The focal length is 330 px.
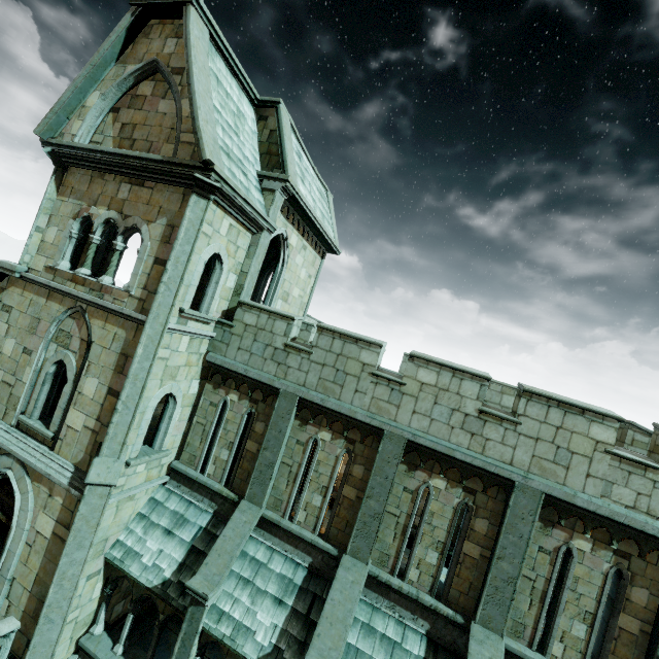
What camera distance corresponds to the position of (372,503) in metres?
8.56

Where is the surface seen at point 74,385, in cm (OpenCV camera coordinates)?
(-703, 155, 909)

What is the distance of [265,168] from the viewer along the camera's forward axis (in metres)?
11.8

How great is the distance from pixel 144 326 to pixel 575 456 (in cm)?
1075

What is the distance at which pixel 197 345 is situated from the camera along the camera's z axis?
33.6ft

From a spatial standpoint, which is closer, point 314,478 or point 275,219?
point 314,478

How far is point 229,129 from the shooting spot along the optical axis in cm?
998

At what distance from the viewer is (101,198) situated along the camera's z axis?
9781mm

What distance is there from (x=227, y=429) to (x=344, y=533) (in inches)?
179

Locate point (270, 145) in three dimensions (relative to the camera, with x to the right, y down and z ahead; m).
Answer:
(-2.12, -6.58, 11.80)

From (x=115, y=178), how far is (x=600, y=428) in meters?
14.3

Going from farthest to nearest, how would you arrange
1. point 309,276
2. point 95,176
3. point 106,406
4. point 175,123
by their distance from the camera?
point 309,276
point 95,176
point 175,123
point 106,406

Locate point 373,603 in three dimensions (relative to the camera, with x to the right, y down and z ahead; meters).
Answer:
(1.11, 6.95, 8.34)

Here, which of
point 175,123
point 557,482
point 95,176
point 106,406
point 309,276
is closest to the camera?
point 557,482

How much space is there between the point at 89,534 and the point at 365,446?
7160 mm

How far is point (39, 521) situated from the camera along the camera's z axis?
27.8 ft

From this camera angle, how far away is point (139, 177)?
30.7ft

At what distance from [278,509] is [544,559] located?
6687 millimetres

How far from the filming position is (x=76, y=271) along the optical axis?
9.55 metres

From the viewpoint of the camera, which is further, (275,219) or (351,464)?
(275,219)

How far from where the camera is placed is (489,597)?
297 inches

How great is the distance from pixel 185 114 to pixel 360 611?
13.6 meters

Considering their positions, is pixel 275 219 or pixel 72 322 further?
pixel 275 219
